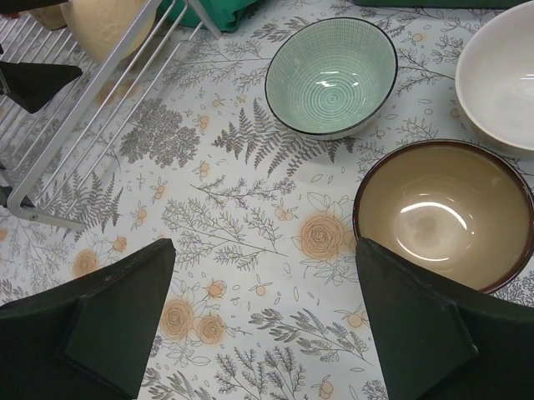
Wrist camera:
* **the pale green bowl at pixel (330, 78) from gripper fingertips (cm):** 22.9
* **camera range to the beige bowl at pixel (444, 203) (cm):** 26.0
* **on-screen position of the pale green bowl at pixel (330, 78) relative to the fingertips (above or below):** above
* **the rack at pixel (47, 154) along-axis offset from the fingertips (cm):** 16.6
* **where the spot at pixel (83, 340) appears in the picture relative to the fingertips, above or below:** below
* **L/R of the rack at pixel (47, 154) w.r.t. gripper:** left
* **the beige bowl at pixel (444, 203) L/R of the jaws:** right
